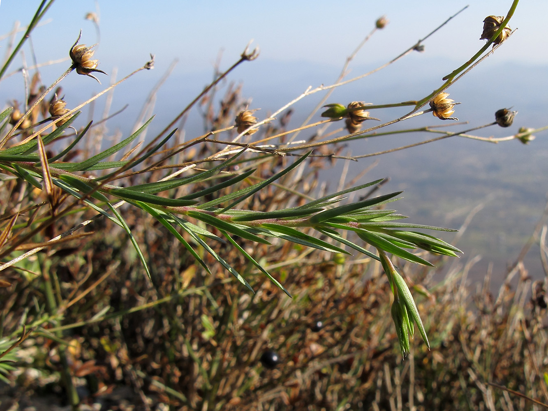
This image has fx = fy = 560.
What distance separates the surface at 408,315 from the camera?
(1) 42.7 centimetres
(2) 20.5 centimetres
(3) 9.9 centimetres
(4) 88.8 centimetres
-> (3) 9.9 centimetres
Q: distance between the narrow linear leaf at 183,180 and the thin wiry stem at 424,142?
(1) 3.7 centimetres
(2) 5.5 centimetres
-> (2) 5.5 centimetres
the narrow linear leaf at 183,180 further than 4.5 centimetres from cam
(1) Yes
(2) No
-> (1) Yes
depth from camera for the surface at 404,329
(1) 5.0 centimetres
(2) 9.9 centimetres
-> (2) 9.9 centimetres
